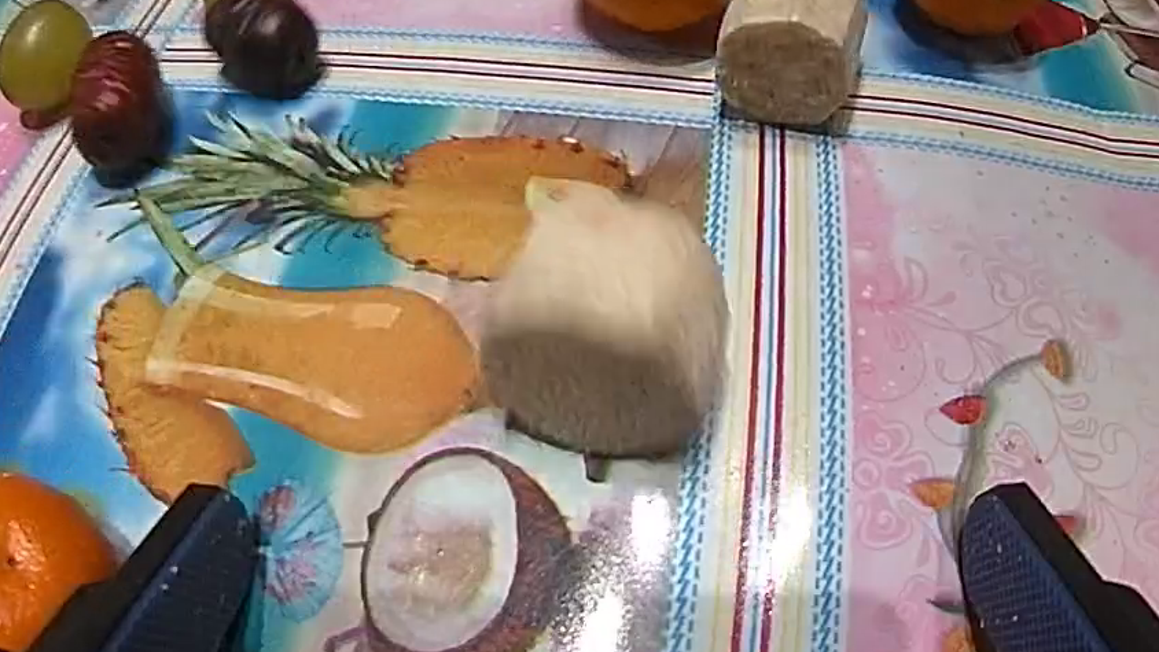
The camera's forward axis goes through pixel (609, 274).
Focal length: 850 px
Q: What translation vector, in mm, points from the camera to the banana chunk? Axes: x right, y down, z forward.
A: (0, 8, 104)
